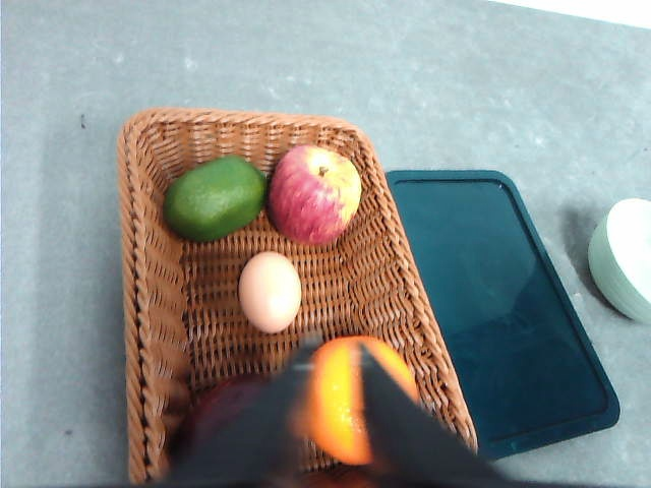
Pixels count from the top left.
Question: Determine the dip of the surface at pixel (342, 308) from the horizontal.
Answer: roughly 4°

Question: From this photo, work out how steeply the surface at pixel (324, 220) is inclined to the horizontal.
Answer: roughly 72°

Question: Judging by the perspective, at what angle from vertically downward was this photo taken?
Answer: roughly 35°

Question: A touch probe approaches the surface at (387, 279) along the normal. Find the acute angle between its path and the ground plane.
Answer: roughly 22°

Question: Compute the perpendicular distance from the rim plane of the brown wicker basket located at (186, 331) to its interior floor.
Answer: roughly 2.2in

